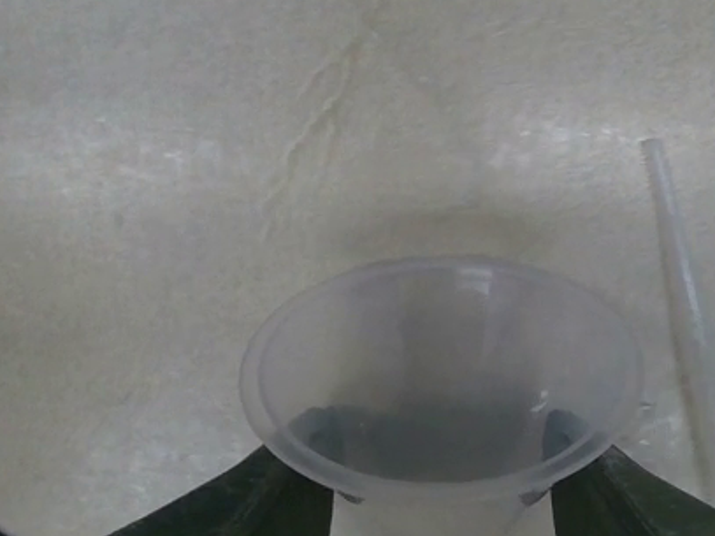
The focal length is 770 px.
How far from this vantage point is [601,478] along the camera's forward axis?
3.88 inches

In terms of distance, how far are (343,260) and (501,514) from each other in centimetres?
6.3

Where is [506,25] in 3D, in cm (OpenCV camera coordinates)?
(2.9, -4.6, 14.2)

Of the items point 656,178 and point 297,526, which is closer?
point 297,526

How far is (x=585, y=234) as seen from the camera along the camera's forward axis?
148 mm

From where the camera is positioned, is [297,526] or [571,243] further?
[571,243]

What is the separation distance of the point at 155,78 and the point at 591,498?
10.8 centimetres

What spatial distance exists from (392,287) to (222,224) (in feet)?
0.116

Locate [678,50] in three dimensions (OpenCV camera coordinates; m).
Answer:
(0.062, -0.042, 0.140)

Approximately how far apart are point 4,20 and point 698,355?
150 millimetres

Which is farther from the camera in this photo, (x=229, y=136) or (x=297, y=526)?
(x=229, y=136)

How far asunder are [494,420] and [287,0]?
9.2 centimetres

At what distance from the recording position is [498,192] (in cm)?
14.8

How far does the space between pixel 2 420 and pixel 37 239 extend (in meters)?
0.038

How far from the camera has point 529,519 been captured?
161 mm

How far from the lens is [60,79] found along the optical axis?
5.91 inches

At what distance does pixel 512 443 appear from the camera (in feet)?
0.513

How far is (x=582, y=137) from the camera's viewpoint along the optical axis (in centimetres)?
14.5

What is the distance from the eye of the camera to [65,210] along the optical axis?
0.508 feet

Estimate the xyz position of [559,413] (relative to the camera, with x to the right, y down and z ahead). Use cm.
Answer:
(4.1, 2.9, 15.0)

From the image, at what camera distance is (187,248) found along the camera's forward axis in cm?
15.5
